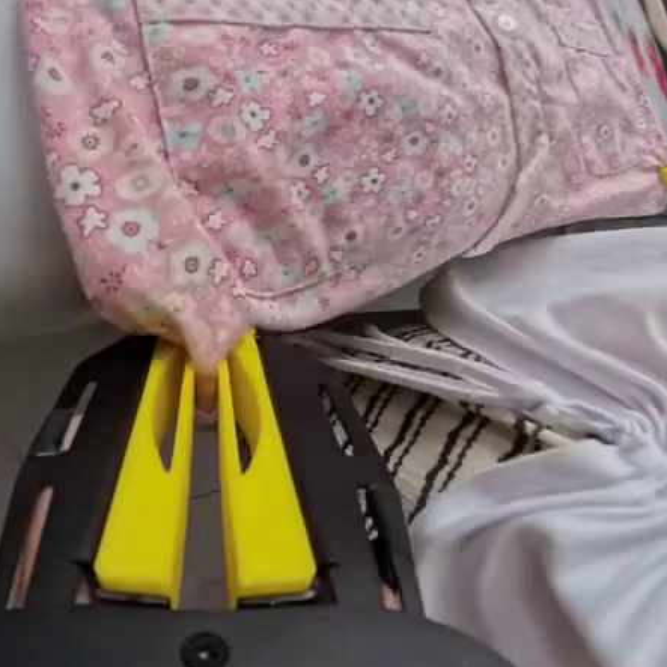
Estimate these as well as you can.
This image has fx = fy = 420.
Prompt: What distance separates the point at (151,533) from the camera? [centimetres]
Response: 6.2 centimetres

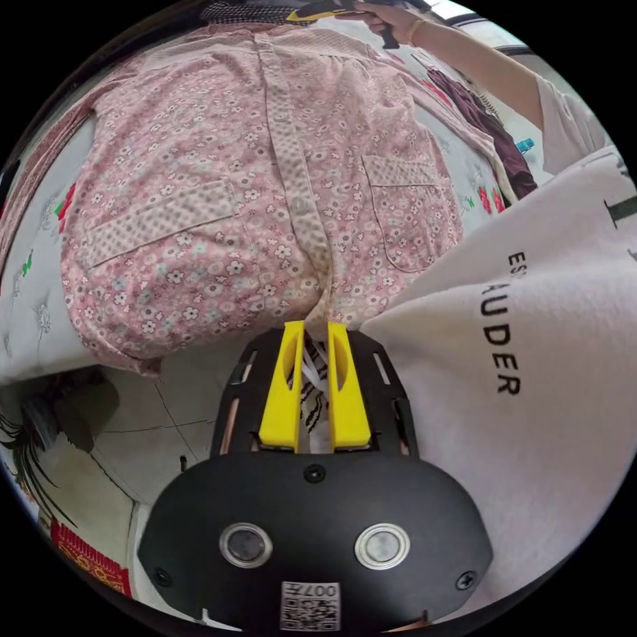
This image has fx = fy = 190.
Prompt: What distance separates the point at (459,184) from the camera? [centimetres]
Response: 25.5 centimetres

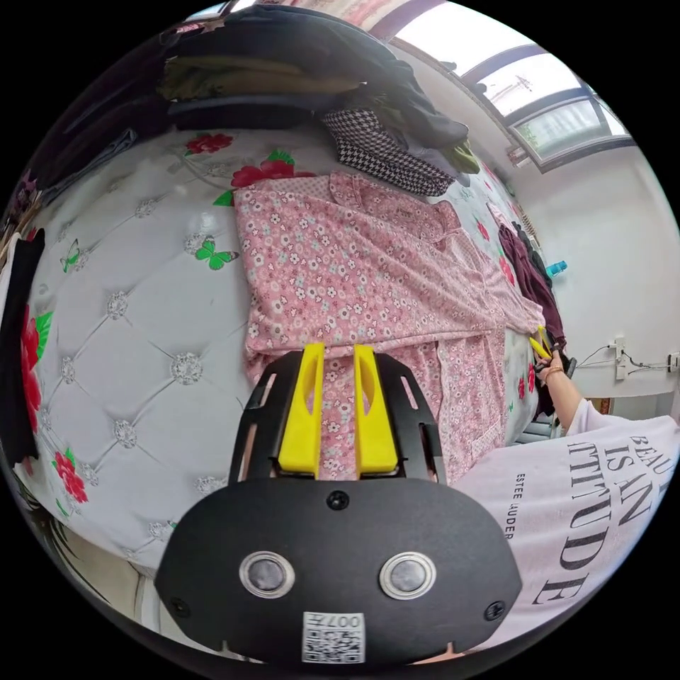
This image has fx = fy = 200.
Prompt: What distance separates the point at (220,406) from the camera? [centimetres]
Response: 16.8 centimetres

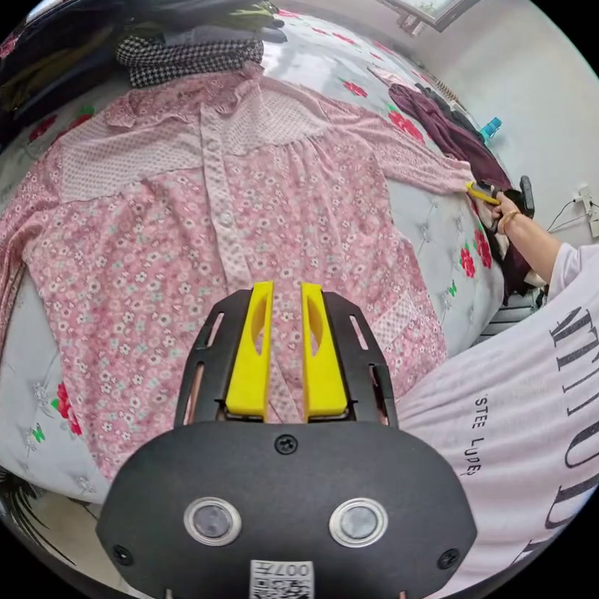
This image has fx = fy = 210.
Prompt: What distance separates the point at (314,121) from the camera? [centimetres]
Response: 23.8 centimetres

